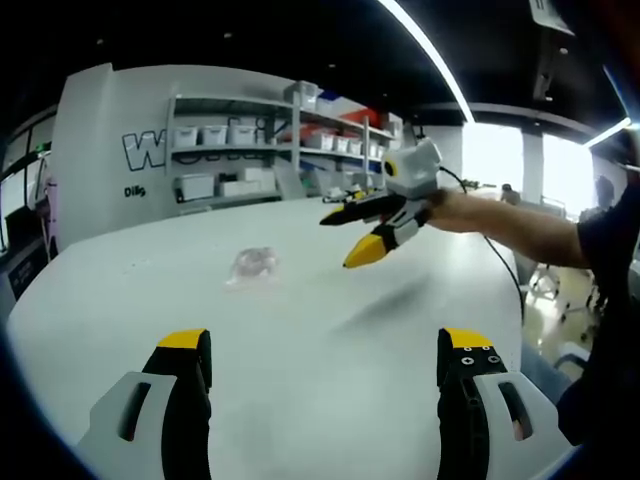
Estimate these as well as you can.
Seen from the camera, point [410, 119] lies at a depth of 4.36 m.
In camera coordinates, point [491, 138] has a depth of 3.24 m.
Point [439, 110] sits 3.85 m from the camera.
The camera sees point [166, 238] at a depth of 0.55 m.
